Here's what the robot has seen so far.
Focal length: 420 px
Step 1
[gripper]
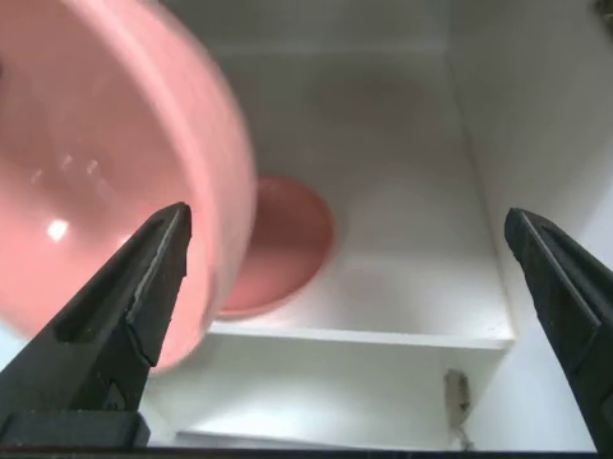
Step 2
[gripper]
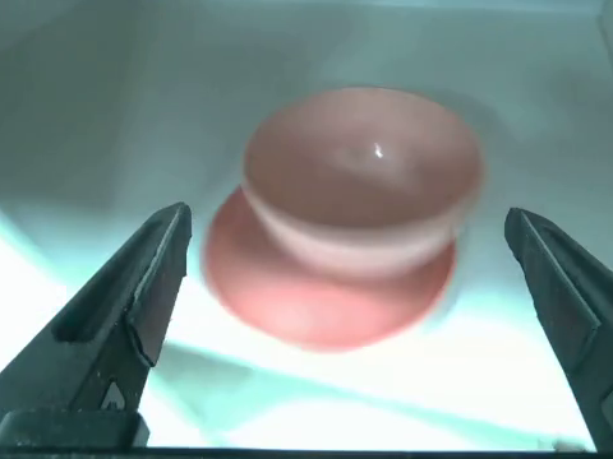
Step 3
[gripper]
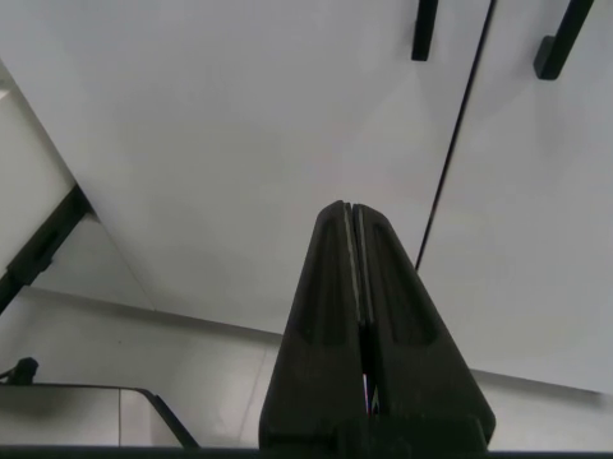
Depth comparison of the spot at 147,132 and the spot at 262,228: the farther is the spot at 262,228.
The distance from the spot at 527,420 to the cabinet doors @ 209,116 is 69.5 cm.
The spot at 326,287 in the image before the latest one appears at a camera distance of 29.0 cm.
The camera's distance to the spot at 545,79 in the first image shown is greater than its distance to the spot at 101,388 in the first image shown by 20.2 cm.
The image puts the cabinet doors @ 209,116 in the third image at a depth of 38.6 cm.
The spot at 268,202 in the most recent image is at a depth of 46.5 cm.
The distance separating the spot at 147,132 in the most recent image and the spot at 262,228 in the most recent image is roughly 16.7 cm.
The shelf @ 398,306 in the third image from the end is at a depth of 37.0 cm.
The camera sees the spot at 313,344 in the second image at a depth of 26.5 cm.
